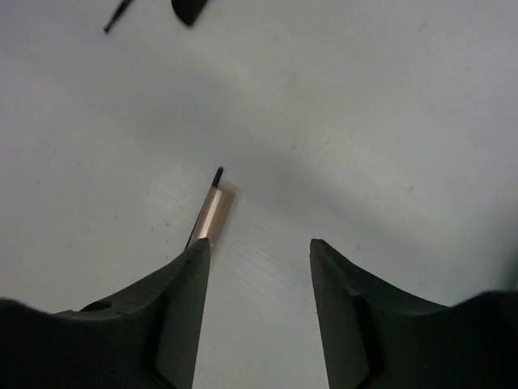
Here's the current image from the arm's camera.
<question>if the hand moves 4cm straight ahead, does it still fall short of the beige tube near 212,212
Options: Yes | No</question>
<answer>Yes</answer>
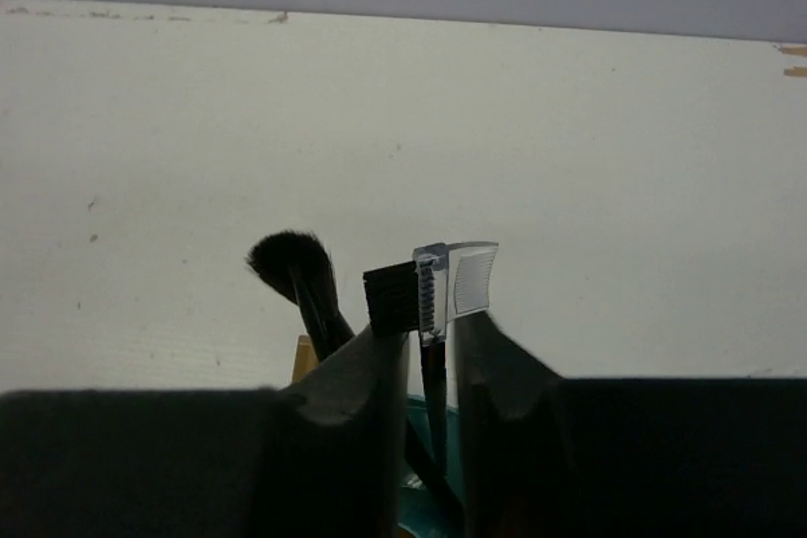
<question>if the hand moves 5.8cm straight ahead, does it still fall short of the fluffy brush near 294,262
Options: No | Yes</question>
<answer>No</answer>
